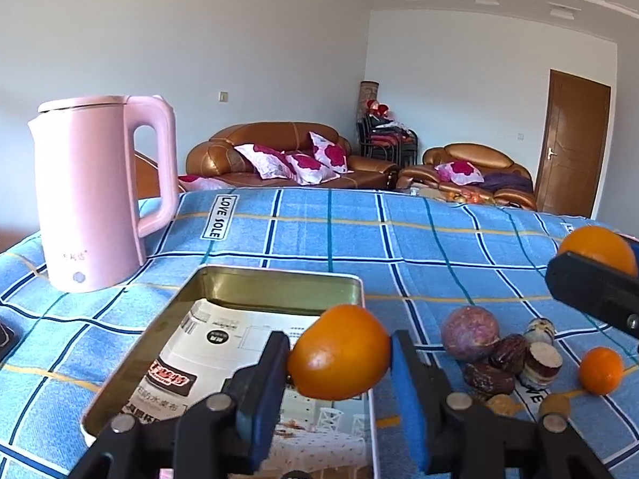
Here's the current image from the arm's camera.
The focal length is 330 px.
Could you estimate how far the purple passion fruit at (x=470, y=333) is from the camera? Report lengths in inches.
9.3 inches
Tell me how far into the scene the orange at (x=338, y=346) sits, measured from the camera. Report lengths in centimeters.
10.5 centimeters
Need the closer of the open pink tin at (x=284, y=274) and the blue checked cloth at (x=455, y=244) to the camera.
the open pink tin
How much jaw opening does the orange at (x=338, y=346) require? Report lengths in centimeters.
3.7 centimeters
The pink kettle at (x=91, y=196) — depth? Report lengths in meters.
0.270 meters
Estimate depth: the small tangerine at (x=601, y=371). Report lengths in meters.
0.199 meters
